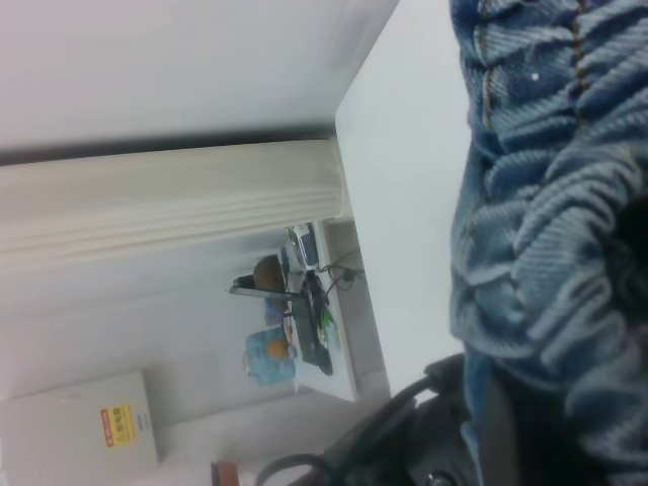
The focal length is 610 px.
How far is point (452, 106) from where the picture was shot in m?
0.573

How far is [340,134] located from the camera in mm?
1023

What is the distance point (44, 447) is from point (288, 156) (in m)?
2.779

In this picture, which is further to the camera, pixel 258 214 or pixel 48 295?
pixel 48 295

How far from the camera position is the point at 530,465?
0.090 m

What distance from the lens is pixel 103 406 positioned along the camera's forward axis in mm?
3352

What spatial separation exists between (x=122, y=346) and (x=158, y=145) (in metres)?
2.551

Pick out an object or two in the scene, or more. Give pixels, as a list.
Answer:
- gathered waistband (548, 201)

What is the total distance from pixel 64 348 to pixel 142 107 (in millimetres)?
2765

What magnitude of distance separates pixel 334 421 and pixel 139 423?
112.2 centimetres

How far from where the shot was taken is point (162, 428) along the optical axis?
3.435 metres

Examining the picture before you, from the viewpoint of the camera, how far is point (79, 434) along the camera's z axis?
10.815 ft

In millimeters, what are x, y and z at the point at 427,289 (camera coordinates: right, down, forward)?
(128, 47, 725)

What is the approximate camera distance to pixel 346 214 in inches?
49.85

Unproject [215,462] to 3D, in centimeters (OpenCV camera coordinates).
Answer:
(-57.3, 118.1, 343.4)

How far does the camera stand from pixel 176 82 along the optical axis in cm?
87.6

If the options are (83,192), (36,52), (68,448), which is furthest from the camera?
(68,448)
